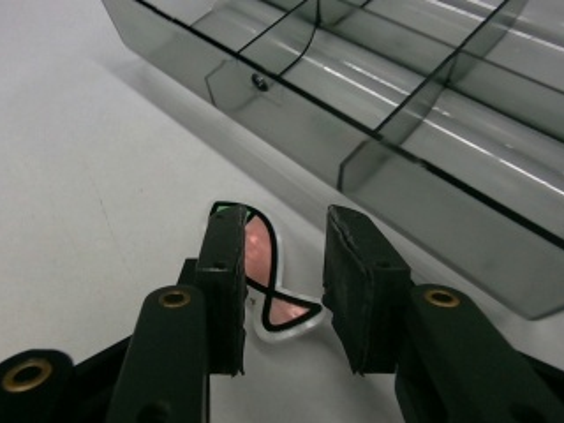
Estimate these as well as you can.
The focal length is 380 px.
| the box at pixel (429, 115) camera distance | 5.8 in |
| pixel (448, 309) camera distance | 2.6 in |
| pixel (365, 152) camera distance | 3.9 in |
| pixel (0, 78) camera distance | 7.0 in |
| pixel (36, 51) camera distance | 7.4 in |
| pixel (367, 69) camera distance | 6.3 in |
